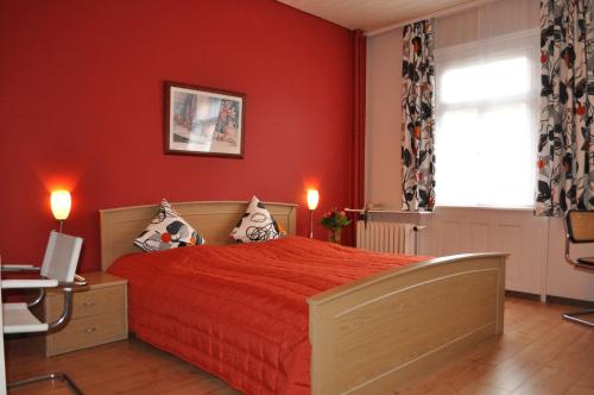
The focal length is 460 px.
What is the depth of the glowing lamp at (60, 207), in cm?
315.8
